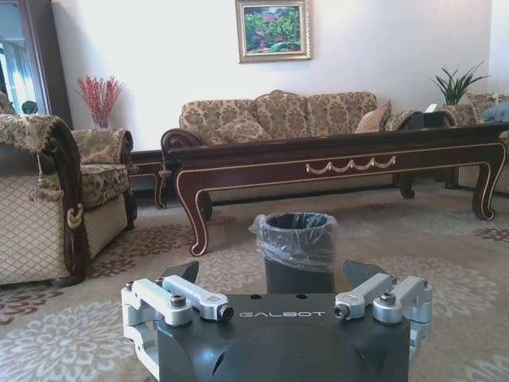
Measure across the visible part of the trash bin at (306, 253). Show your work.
Physical size ≈ 20.8 cm
Edge pixels: (262, 253), (336, 253)
Size in pixels = 336 - 262 = 74 px
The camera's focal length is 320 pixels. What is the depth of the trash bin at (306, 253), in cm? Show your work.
Depth = focal length · physical size / size in pixels = 320 · 20.8 / 74 = 89.9 cm
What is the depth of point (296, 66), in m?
3.443
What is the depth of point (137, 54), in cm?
322.9
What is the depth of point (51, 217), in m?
1.189
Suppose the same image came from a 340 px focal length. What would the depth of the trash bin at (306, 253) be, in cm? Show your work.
Depth = focal length · physical size / size in pixels = 340 · 20.8 / 74 = 95.6 cm
